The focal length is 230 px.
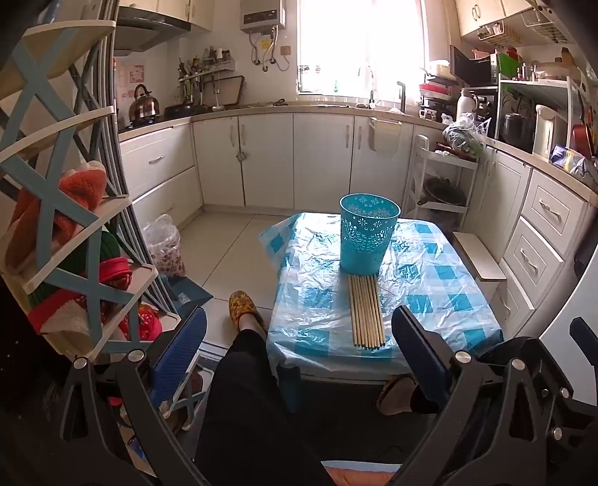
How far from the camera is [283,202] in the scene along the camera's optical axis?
159.2cm

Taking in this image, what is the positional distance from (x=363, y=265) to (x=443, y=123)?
1280 mm

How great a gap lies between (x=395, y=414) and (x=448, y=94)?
184.2cm

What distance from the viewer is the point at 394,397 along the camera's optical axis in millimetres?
525

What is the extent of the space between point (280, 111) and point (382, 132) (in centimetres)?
61.9

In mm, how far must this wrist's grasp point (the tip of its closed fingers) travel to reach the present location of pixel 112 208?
359

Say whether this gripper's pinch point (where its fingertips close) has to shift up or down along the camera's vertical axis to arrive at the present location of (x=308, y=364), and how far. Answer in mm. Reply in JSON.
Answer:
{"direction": "down", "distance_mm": 161}

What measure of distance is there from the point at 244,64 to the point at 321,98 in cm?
73.8

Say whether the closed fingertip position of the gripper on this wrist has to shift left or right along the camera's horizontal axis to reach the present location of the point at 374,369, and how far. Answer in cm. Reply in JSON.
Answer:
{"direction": "right", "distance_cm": 13.1}

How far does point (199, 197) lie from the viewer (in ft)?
5.42

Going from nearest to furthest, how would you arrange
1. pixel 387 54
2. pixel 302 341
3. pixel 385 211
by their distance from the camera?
pixel 302 341 < pixel 385 211 < pixel 387 54

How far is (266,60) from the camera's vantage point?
1.45m

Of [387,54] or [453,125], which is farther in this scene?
[387,54]

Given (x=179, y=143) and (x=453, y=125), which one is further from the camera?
(x=179, y=143)

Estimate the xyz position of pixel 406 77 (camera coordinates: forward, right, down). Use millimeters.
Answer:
(1363, 894, -1357)

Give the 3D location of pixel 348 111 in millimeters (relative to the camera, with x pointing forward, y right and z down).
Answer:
(1171, 296, -769)

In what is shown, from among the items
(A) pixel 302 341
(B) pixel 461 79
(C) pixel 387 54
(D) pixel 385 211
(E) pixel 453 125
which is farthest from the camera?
(C) pixel 387 54

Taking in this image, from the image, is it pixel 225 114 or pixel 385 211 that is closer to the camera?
pixel 385 211

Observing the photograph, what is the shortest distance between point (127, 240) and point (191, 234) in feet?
3.23

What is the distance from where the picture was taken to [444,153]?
94.5 cm

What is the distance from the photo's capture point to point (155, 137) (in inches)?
41.62

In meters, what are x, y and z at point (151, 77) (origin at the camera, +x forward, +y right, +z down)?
(1.280, -1.242, -1.407)

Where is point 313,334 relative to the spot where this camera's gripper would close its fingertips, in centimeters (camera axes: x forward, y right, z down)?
(24.6, 2.8, 12.4)

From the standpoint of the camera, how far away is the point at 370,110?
113.4 centimetres

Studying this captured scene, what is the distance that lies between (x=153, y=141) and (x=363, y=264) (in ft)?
4.25

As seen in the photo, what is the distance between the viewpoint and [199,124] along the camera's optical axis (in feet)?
4.41

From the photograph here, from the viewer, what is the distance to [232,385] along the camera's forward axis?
1.072ft
